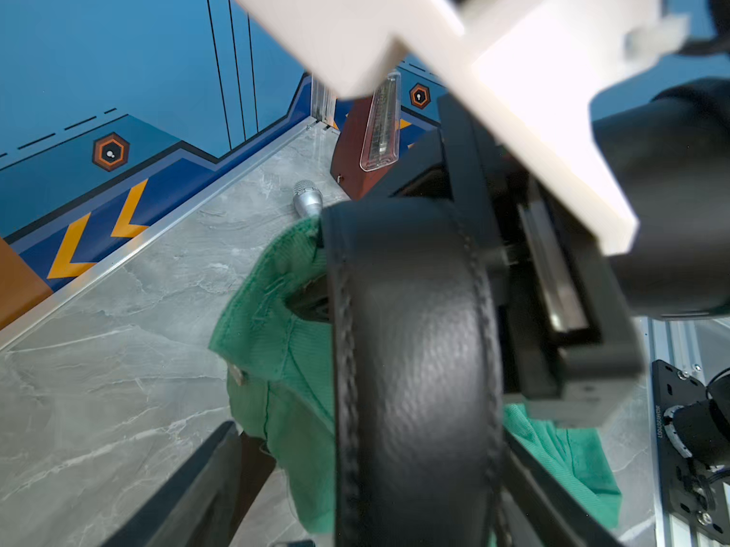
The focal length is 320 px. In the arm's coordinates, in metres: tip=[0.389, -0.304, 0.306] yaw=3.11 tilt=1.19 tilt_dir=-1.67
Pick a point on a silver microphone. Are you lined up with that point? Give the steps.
Silver microphone: pixel (306, 195)
Spot straight below the gripper: (312, 516)
Gap right in the image ~ -0.049 m
Gap up in the image ~ 0.377 m
Image right, in the arm's axes = (cos(yaw), sin(yaw)) = (cos(3.11), sin(3.11)) = (-1.000, 0.032)
Image up, in the arm's axes = (-sin(yaw), cos(yaw)) = (-0.032, -1.000)
Move = gap right * image right + gap up * image up = -0.049 * (-1.000, 0.032) + 0.377 * (-0.032, -1.000) = (0.037, -0.379) m
Goal = tip + move = (0.389, -0.304) + (0.037, -0.379) = (0.426, -0.683) m
Length of the move = sqrt(0.037**2 + (-0.379)**2) = 0.381 m
Lined up (within 0.02 m)? 0.381 >= 0.02, so no
